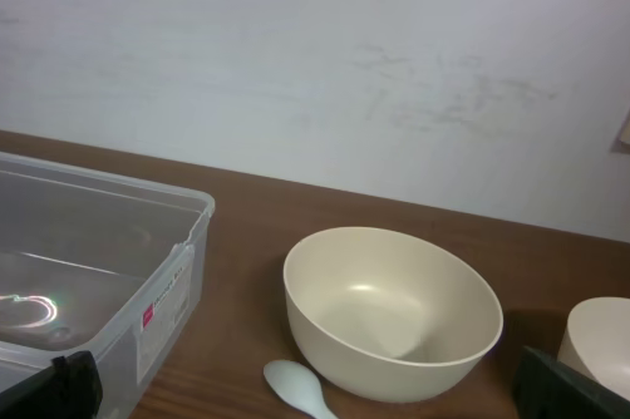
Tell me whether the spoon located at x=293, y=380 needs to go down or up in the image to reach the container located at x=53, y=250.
up
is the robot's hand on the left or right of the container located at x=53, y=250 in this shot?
right
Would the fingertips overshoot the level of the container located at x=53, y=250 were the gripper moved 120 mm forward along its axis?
No.
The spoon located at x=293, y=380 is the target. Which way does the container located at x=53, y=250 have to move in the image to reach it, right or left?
right
